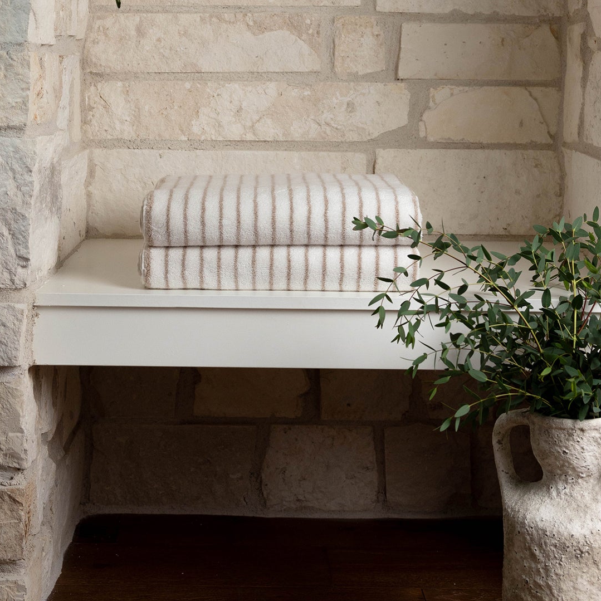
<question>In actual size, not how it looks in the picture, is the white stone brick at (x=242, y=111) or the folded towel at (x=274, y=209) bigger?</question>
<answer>the white stone brick</answer>
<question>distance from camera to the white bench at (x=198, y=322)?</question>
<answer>about 1.94 m</answer>
